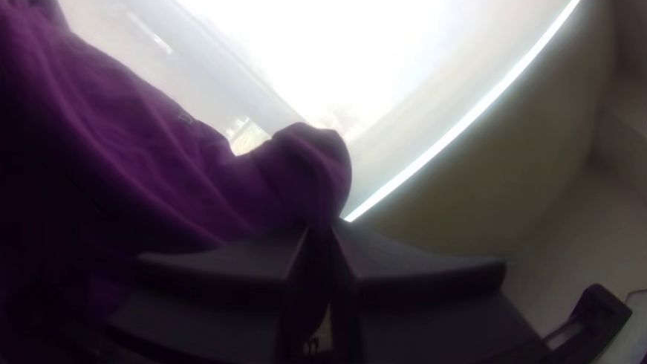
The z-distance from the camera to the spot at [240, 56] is three hundred thirty-nine millimetres.
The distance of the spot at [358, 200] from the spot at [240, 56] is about three hundred eighty-three millimetres.
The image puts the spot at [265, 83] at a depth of three hundred seventy-four millimetres.
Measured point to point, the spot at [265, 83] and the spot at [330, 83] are one hundred seven millimetres apart.
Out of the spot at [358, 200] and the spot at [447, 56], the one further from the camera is the spot at [358, 200].
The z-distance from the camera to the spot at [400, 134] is four hundred eighty-seven millimetres.
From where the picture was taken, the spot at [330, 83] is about three hundred ninety-seven millimetres away.
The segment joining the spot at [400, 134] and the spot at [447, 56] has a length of one hundred eighty-five millimetres.
